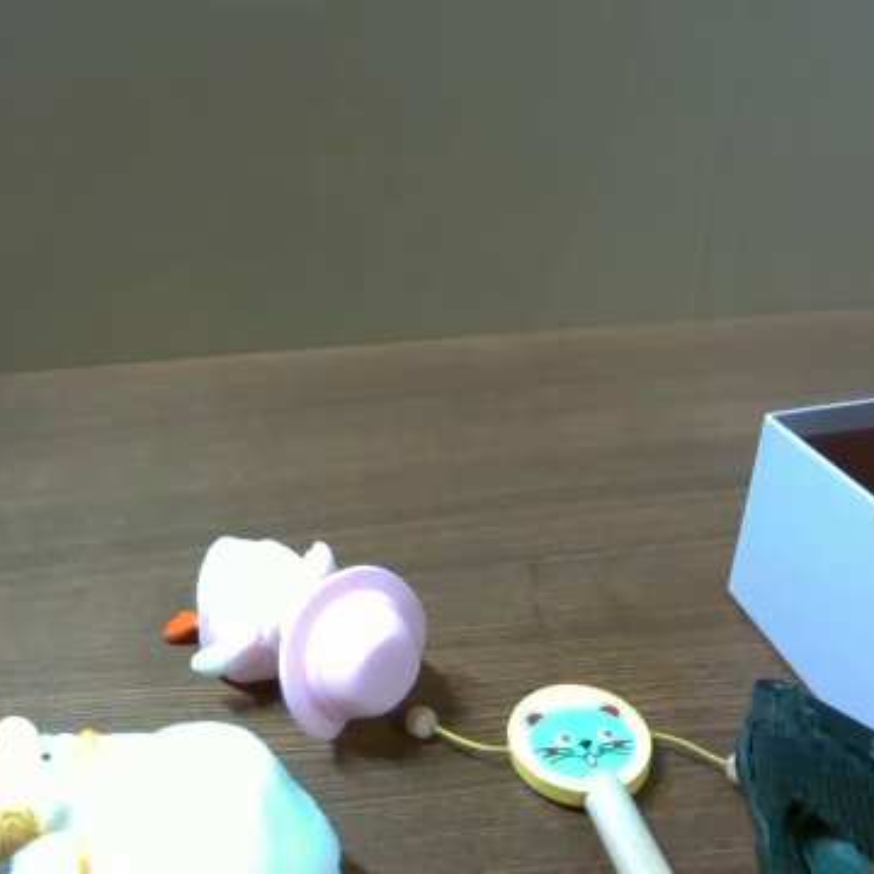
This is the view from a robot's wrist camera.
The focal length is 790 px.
Q1. Would a leftward sideways sweep of the gripper, in the camera's view, be the direction that could clip the plush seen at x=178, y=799?
A1. yes

Q2. If a printed copy of the photo were rotated by 180 degrees twice, where would the plush be, right or left?
A2. left

Q3. Suppose the image is rotated 180 degrees. Which of the plush or the pink hatted toy would end up nearer the top edge?
A3. the plush

